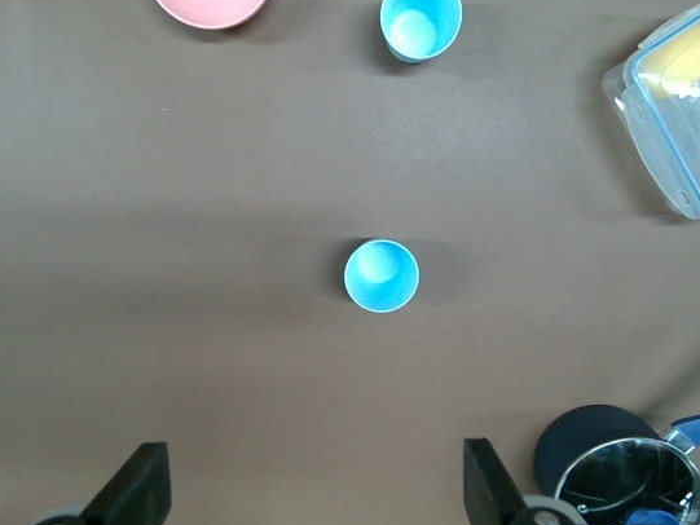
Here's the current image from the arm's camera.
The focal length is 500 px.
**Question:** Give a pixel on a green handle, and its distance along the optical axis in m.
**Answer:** I can't spot any green handle.

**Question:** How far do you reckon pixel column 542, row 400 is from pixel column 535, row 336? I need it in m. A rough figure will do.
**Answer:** 0.09 meters

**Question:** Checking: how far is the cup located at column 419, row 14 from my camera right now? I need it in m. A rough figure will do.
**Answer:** 0.54 meters

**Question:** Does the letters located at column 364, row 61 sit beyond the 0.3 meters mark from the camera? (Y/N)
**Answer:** I can't spot any letters.

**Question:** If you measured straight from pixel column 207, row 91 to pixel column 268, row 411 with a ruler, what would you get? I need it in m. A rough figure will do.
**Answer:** 0.40 meters

